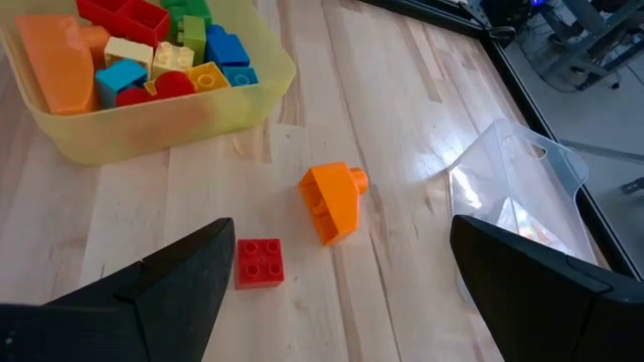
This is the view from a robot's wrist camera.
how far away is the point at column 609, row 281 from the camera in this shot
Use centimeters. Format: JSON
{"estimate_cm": 6.4}
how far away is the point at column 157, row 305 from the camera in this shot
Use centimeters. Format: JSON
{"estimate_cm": 6.4}
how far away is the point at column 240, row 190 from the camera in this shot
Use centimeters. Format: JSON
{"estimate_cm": 27.8}
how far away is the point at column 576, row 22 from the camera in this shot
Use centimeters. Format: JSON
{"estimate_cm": 300.7}
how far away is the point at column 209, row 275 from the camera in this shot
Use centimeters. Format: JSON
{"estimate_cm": 8.7}
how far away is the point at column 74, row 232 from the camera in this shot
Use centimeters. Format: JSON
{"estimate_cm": 21.5}
